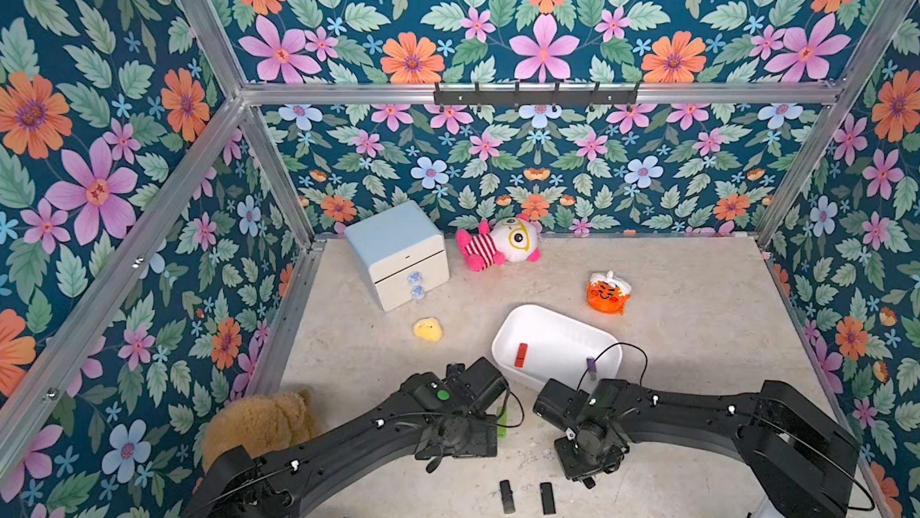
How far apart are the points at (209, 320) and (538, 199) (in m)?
0.749
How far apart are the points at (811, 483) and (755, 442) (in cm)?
6.1
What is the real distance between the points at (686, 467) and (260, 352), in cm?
92.1
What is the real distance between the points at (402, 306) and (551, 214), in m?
0.438
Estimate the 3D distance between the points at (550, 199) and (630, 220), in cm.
22.4
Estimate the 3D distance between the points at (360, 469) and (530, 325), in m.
0.558
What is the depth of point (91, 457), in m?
0.655
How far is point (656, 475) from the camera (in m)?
0.854
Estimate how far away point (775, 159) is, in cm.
110.0
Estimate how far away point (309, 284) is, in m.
1.152
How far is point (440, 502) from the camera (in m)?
0.830
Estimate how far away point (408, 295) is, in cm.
107.4
